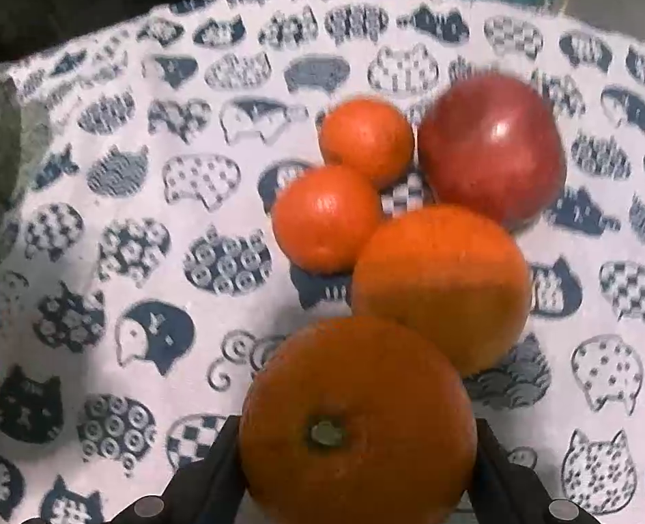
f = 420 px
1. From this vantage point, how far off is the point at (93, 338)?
178 mm
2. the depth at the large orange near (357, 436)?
78 mm
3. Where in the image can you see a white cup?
I can't spot any white cup.
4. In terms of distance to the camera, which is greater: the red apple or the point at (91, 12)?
the point at (91, 12)
